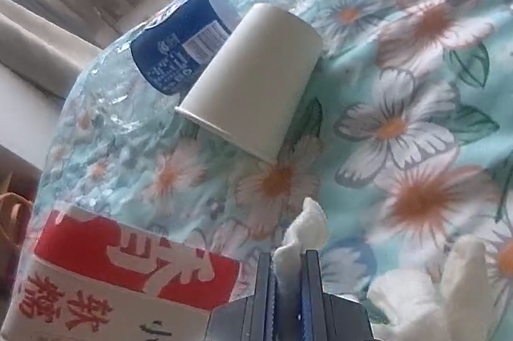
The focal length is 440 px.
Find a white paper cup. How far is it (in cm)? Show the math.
Location: (247, 92)
Edge pixels: (216, 53), (299, 100)
Size in the image = √((299 − 216)² + (100 − 53)²) = 95 px
Real size ≈ 5.6 cm
Depth = focal length × real size / size in the image = 440 × 5.6 / 95 = 25.9 cm
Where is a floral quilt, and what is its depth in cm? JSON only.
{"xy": [483, 92], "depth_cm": 19.7}
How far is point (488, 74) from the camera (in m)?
0.199
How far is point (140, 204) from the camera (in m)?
0.351
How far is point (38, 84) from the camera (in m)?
1.263
